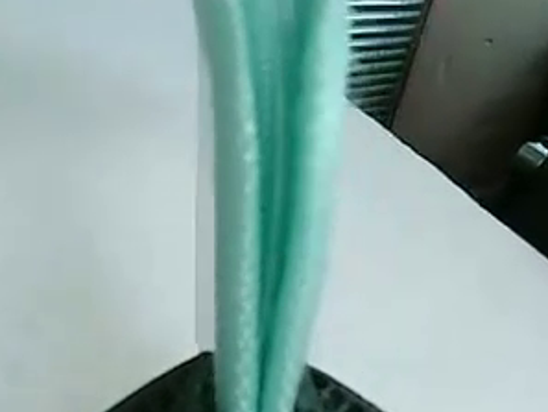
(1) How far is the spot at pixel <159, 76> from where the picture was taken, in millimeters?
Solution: 502 millimeters
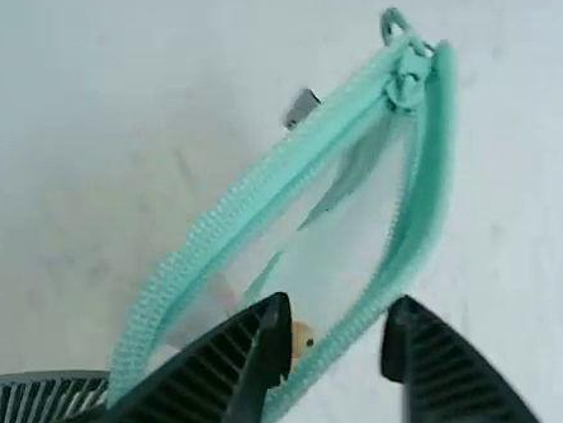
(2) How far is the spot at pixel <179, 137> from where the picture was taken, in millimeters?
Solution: 345 millimeters
